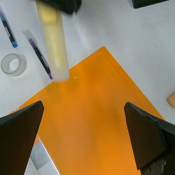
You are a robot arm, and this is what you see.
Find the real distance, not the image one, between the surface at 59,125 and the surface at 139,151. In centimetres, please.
~19.9 centimetres
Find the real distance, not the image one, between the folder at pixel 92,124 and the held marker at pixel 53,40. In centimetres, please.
~17.1 centimetres
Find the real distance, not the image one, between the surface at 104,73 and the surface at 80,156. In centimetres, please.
~16.7 centimetres
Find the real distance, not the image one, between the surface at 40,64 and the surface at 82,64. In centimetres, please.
~9.9 centimetres
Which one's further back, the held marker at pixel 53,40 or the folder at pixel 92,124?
The farther one is the folder.
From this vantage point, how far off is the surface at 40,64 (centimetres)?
Approximately 32.5 centimetres.
